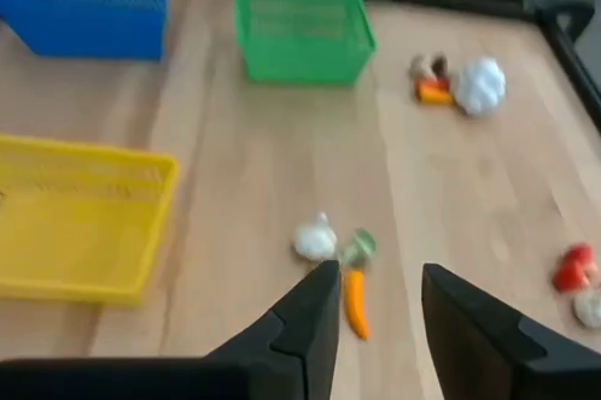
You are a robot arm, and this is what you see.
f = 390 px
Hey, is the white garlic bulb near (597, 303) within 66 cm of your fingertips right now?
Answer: yes
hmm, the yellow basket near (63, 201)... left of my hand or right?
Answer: left
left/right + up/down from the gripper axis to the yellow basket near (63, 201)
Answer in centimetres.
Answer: 24.4 cm to the left / 5.1 cm down
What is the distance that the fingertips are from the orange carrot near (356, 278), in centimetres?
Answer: 21.1 cm
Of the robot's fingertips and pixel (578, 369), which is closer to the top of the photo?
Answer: the robot's fingertips
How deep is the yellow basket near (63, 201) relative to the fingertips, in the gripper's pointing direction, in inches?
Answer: 8.1 in
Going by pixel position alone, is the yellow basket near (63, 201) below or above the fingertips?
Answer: above
